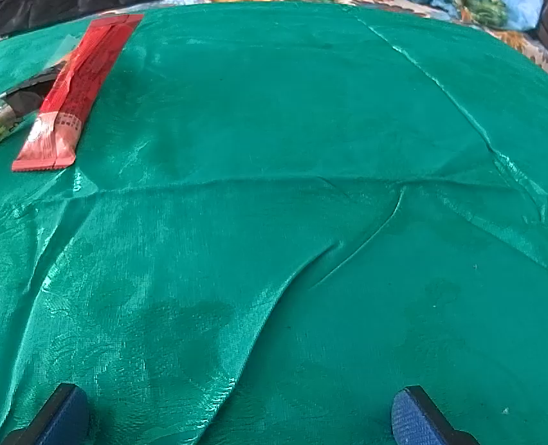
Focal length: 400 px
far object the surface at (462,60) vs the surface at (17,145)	The surface at (462,60).
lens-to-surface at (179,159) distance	19 cm.
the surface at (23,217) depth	16 cm.
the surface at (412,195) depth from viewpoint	18 cm.
